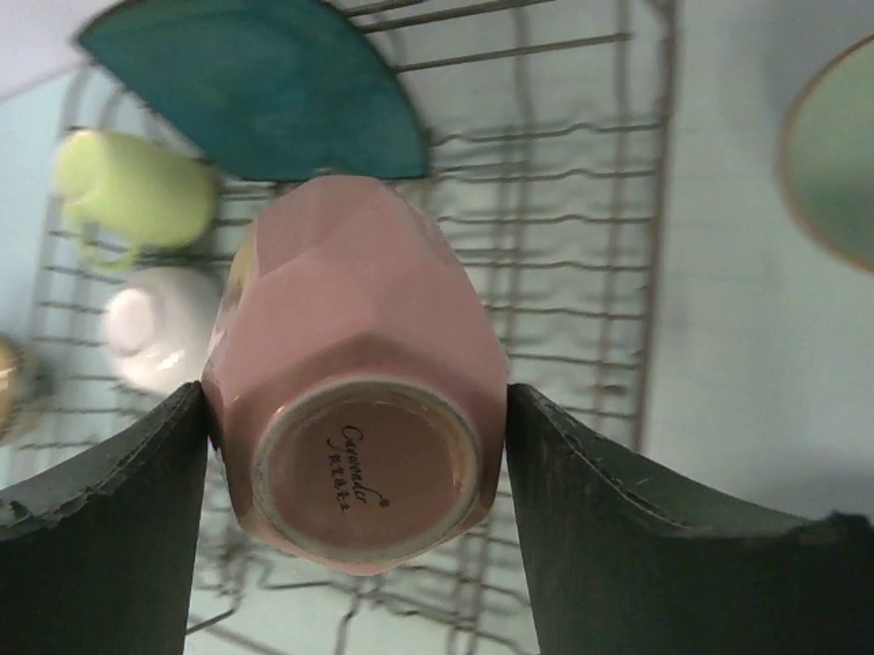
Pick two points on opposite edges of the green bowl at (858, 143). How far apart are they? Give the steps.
Real size ≈ 10.2 cm
Edge pixels: (857, 44), (857, 265)
Size in the image = 265 - 44 = 221 px
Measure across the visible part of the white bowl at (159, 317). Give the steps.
Real size ≈ 9.9 cm
Edge pixels: (142, 389), (170, 268)
Size in the image = √((170 - 142)² + (389 - 268)²) = 124 px
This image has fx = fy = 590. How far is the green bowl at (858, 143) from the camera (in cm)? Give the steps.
Depth = focal length × real size / size in the image = 590 × 10.2 / 221 = 27.2 cm
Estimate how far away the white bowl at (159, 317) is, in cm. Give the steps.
Depth = focal length × real size / size in the image = 590 × 9.9 / 124 = 47.1 cm
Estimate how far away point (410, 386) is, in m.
0.11
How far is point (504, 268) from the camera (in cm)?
38.5
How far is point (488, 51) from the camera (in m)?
0.41
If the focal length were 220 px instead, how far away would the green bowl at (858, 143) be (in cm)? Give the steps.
Depth = focal length × real size / size in the image = 220 × 10.2 / 221 = 10.2 cm
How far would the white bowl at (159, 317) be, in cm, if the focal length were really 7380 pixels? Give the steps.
Depth = focal length × real size / size in the image = 7380 × 9.9 / 124 = 589.2 cm
